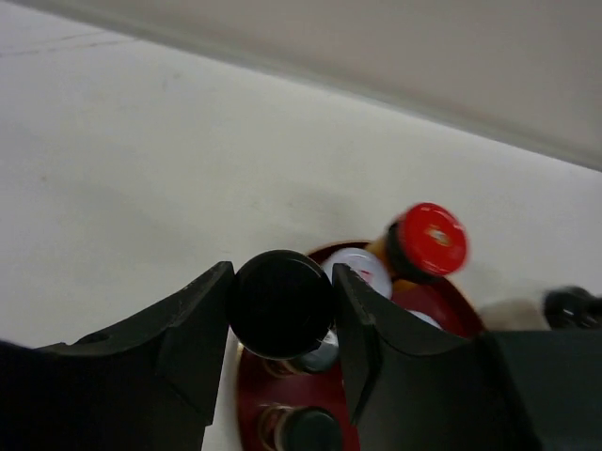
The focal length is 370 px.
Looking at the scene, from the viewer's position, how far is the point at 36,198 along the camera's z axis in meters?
0.35

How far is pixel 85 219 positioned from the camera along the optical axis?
359mm

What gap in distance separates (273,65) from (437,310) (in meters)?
0.40

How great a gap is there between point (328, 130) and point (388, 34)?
0.490ft

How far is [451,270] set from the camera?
298 millimetres

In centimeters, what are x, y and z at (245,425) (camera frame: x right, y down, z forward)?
(-4.3, 17.4, 32.6)

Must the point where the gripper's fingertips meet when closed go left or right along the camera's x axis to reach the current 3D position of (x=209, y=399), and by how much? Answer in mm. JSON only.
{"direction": "left", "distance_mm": 21}

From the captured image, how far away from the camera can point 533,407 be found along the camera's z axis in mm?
31

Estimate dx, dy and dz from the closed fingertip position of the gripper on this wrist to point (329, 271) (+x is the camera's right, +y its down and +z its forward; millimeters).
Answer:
(34, 17, 154)

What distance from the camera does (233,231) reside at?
0.40 metres

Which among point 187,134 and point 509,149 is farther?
point 509,149

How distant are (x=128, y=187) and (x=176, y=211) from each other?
56 millimetres

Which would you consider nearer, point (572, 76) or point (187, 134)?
point (187, 134)

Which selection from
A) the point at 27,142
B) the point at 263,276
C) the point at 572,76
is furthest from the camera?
the point at 572,76

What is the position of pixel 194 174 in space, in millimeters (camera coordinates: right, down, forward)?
(-113, -64, 415)

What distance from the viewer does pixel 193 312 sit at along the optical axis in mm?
93

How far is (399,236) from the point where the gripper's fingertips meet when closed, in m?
0.18

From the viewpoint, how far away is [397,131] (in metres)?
0.55

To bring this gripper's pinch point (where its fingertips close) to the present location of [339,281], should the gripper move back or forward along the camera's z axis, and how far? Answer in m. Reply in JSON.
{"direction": "back", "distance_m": 0.023}

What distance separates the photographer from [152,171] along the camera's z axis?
1.315ft

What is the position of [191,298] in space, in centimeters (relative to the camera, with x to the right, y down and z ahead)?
(-2.9, 1.9, 10.3)

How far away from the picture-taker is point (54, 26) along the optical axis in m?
0.43

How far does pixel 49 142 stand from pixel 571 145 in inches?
31.69

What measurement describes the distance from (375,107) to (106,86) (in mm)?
365

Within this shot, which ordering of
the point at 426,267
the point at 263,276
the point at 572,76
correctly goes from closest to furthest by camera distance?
the point at 263,276
the point at 426,267
the point at 572,76

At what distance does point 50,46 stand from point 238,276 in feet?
1.49

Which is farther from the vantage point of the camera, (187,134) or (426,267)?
(187,134)
